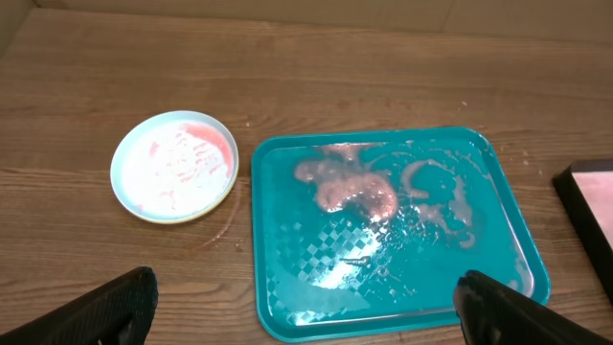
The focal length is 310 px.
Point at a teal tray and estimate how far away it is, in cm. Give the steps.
Pixel: (358, 273)
Opposite edges: (254, 242), (521, 216)
Apparent size = sqrt((521 - 254)^2 + (242 - 216)^2) = 268 px
Physical size ≈ 40.9 cm
Distance = focal length * physical size / apparent size = 310 * 40.9 / 268 = 47.3 cm
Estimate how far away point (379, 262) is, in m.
0.443
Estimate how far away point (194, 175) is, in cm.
47.5
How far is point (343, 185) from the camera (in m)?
0.494
